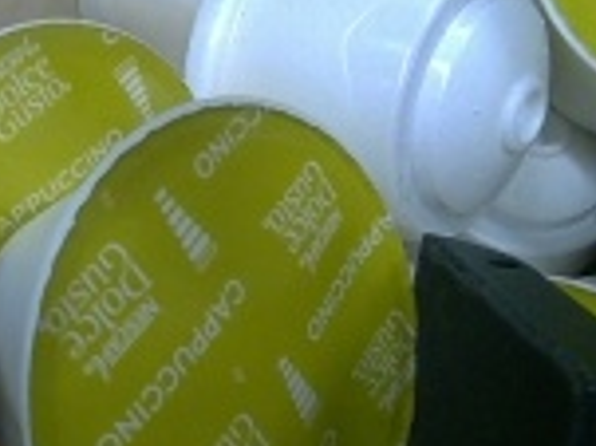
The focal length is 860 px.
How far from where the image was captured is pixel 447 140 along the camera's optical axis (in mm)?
111

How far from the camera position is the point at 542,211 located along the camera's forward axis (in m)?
0.135

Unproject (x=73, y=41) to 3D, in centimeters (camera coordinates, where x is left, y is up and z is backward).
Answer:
(2.6, 2.1, -9.8)

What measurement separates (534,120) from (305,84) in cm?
3.0

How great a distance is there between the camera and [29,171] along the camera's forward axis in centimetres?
8.4

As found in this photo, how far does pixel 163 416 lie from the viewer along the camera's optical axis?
74 mm

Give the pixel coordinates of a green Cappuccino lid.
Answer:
(223, 341)

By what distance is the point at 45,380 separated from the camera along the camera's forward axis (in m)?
0.068

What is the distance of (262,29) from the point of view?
0.369 feet

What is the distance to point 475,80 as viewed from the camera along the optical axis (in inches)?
4.39

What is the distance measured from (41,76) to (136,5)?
0.038 m

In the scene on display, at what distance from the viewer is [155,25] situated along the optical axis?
128 millimetres

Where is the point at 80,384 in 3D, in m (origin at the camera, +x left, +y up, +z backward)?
(0.018, -0.014, -0.070)
